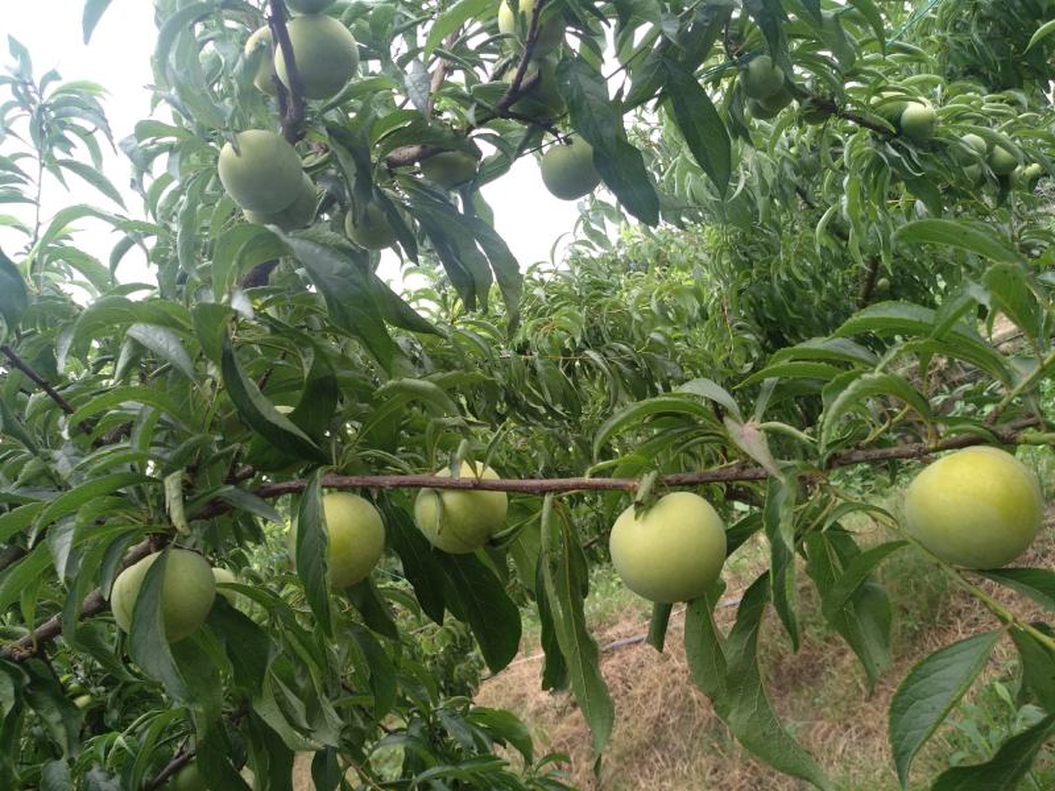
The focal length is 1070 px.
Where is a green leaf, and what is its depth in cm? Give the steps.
Pixel: (572, 624)
Endpoints: (546, 497), (599, 756)
Apparent size = sqrt((599 - 546)^2 + (756 - 497)^2) = 264 px
True size ≈ 10.9 cm
Depth = focal length * true size / apparent size = 1070 * 10.9 / 264 = 44.2 cm
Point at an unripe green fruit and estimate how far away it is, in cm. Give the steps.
Pixel: (975, 508)
Endpoints: (905, 509), (1043, 506)
Apparent size = sqrt((1043 - 905)^2 + (509 - 506)^2) = 138 px
True size ≈ 5.0 cm
Depth = focal length * true size / apparent size = 1070 * 5.0 / 138 = 38.8 cm
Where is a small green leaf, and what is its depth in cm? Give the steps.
Pixel: (314, 551)
Endpoints: (313, 473), (323, 633)
Apparent size = sqrt((323 - 313)^2 + (633 - 473)^2) = 160 px
True size ≈ 6.1 cm
Depth = focal length * true size / apparent size = 1070 * 6.1 / 160 = 40.8 cm
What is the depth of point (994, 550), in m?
0.39
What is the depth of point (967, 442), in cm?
40.5
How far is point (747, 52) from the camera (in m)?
0.56
